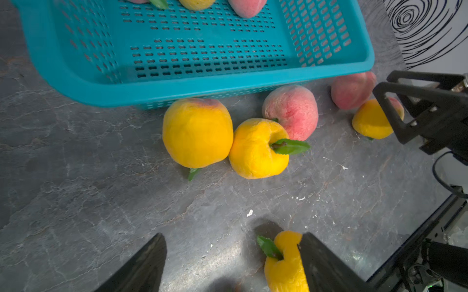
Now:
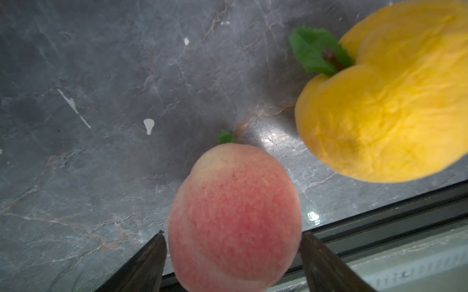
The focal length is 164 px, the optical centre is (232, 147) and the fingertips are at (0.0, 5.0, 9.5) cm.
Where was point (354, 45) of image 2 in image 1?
[281, 248]
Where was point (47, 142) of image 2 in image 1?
out of view
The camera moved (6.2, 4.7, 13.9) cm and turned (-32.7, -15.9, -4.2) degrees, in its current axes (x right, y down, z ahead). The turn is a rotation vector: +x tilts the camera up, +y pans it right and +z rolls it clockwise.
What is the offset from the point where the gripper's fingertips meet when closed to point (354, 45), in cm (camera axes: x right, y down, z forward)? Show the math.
Match in image 1: (281, 248)
Lens distortion: small, but non-square pixels can throw off triangulation
Estimated depth ~ 7.7 cm
Right of the camera ~ 5.7 cm
Down from the camera ~ -4.5 cm
Offset = (right, down, depth) - fingertips = (5.7, -4.5, 7.7) - (0.0, 5.0, 9.5) = (5.7, -9.5, -1.8) cm
Between the fingers? no
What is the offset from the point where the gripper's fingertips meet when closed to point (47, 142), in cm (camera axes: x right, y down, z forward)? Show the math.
Match in image 1: out of view, so can't triangulate
Estimated depth ~ 11.0 cm
Right of the camera = (x - centre x) * depth / focal length = (47 - 232) * 11.0 / 164 = -12.4 cm
Down from the camera = (y - centre y) * depth / focal length = (142 - 147) * 11.0 / 164 = -0.3 cm
Offset = (right, down, depth) - fingertips = (-12.4, -0.3, 11.0) - (0.0, 5.0, 9.5) = (-12.4, -5.3, 1.5) cm
Between the fingers? no
